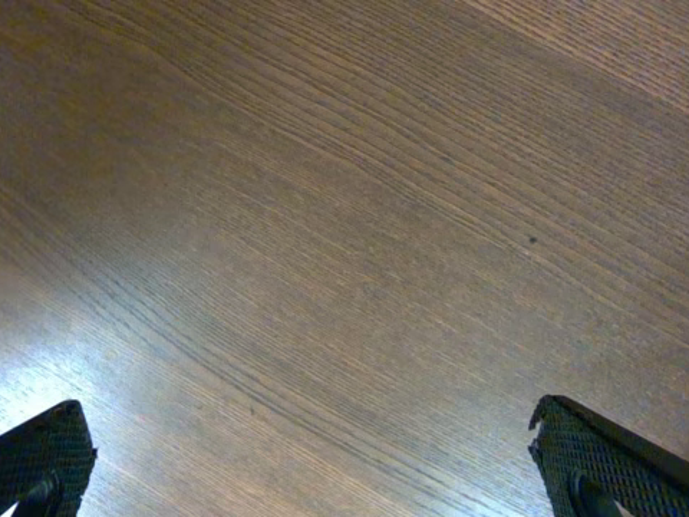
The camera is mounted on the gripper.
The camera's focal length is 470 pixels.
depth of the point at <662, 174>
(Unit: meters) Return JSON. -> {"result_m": 0.256}
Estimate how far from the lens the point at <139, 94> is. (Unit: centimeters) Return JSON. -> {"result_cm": 28.7}
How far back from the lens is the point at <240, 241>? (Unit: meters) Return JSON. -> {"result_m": 0.293}
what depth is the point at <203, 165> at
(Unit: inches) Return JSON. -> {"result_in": 11.4}
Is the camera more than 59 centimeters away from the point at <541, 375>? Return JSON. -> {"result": false}
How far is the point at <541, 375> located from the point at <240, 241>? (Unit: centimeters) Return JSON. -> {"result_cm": 20.0}
